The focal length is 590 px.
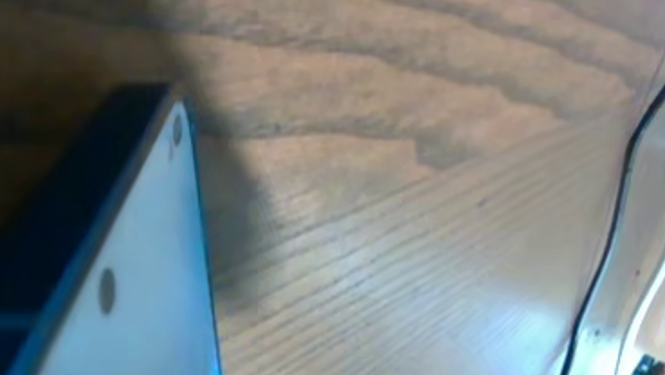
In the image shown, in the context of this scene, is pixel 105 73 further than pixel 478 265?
No

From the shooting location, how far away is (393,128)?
0.425 ft

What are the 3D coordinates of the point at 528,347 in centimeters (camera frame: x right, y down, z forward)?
(9.7, 8.0, 30.0)

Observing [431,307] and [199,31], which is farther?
[431,307]

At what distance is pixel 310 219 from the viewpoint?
0.115 m

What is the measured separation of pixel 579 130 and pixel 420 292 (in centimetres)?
11.8

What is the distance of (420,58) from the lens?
129 millimetres

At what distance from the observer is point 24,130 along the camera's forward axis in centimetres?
6.3

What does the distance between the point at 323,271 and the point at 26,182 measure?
0.232 ft

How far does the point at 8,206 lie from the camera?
0.208ft

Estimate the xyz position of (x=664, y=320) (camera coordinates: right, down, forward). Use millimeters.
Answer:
(481, 195, 903)

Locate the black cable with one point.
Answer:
(606, 255)

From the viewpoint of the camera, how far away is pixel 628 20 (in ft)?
0.826

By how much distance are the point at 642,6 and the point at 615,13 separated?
0.123 feet

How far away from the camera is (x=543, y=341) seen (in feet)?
1.064

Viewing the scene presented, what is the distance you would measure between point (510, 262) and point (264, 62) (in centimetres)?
16.5

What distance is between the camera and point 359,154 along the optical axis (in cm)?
12.2

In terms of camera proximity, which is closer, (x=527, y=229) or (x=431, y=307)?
(x=431, y=307)
